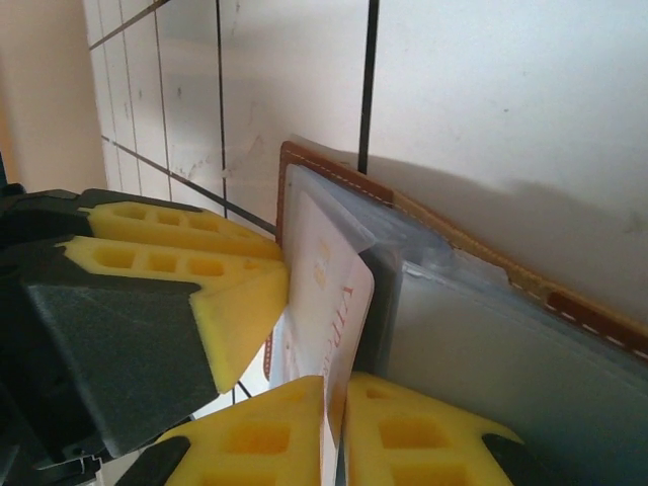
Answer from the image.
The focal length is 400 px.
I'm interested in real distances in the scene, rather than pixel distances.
A straight line from the spot at pixel (442,53) to the spot at pixel (282,257) would be 8.1 centimetres long.
Measured from the camera, the closer of the spot at pixel (452,338) and the spot at pixel (62,112) is the spot at pixel (452,338).
The z-distance from the camera to the spot at pixel (245,107) is 16.2 centimetres.
The spot at pixel (257,86) is at a depth of 15.0 centimetres.
Measured from the camera, the farther of the spot at pixel (282,257) and the spot at pixel (442,53) is the spot at pixel (282,257).
